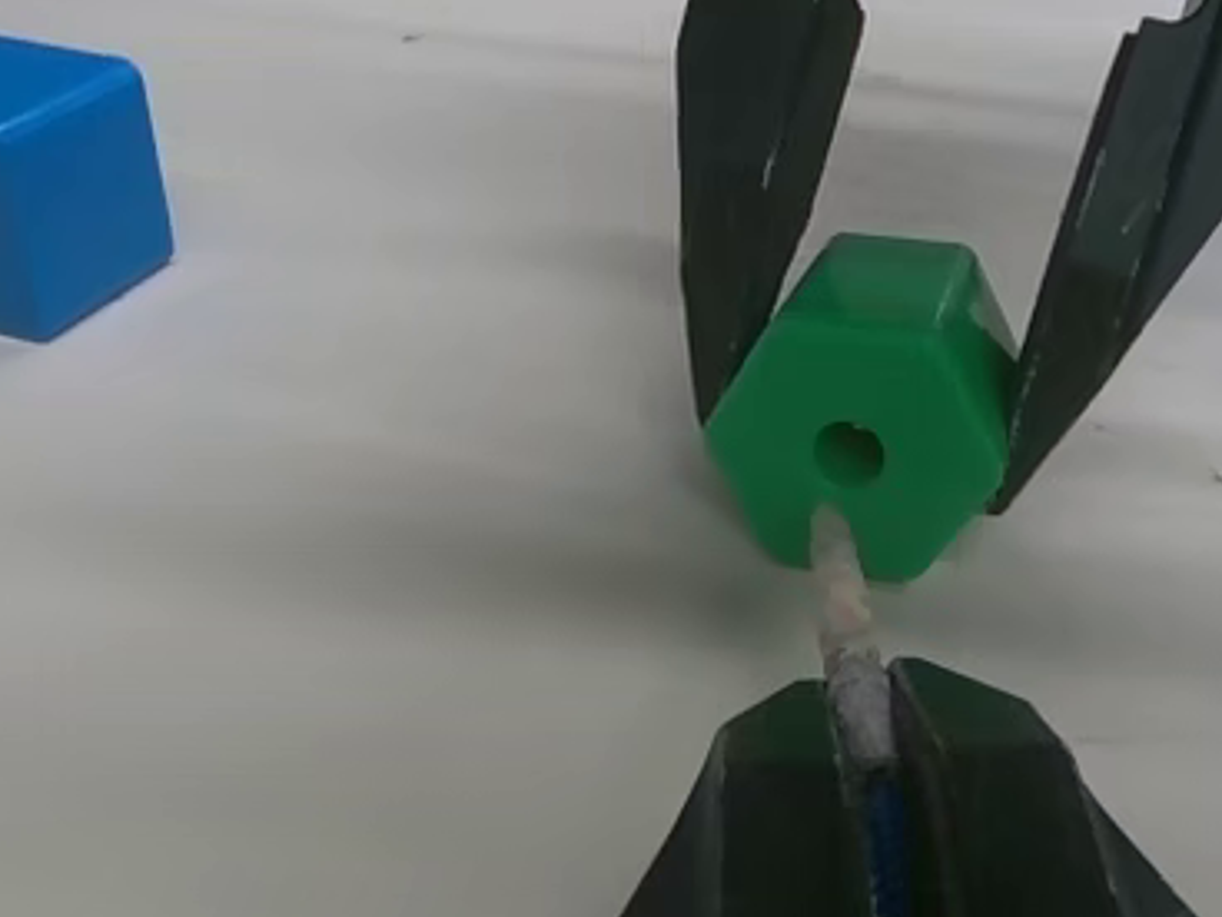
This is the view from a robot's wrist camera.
[request] Can you estimate how wide the green block actually is (m)?
[reply] ~0.029m
[request] How far is the green block from where the picture was taken (m)?
[reply] ~0.132m
